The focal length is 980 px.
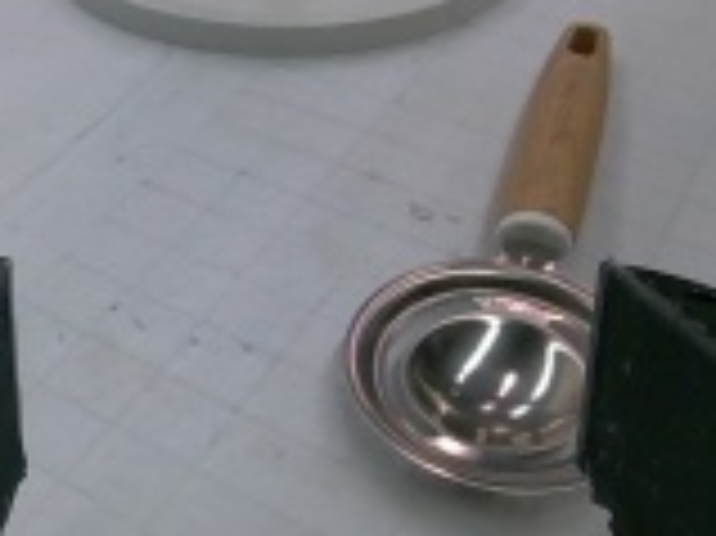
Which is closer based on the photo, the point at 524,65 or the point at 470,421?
the point at 470,421

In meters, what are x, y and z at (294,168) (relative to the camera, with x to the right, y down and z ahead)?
(-0.021, -0.031, 0.309)

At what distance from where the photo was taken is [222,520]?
217 mm

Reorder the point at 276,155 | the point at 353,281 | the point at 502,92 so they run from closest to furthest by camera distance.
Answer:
1. the point at 353,281
2. the point at 276,155
3. the point at 502,92

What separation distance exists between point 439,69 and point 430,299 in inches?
4.95

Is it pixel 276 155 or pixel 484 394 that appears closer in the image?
pixel 484 394

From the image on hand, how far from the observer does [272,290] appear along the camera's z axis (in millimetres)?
270

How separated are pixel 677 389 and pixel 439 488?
0.456ft

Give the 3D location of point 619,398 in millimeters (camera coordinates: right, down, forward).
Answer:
(27, 14, 110)

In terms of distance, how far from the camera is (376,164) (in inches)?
12.32

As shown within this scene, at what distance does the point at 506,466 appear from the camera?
0.722 ft

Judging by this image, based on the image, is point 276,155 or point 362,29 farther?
point 362,29

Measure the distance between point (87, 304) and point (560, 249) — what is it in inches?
5.01

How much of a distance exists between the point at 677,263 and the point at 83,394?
168 millimetres

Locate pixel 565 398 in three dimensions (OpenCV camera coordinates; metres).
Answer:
(0.047, 0.030, 0.236)

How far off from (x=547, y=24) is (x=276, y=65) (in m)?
0.104

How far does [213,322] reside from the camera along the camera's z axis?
0.260 m

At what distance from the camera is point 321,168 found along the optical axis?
1.016ft

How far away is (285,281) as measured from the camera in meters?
0.273

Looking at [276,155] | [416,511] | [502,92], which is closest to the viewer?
[416,511]

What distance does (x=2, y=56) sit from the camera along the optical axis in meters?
0.344

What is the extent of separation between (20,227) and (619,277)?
0.694ft

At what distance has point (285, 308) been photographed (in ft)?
0.871
